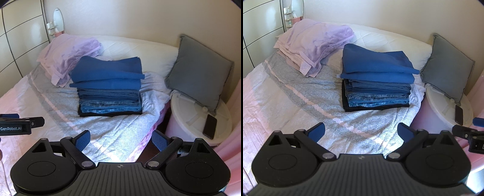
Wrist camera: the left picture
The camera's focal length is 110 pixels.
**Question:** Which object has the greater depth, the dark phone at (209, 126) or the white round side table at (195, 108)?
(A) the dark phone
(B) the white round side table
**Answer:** B

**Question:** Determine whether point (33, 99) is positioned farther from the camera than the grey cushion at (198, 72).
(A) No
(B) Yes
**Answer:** B

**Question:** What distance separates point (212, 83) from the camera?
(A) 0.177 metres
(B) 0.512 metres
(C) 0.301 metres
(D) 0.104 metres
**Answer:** B

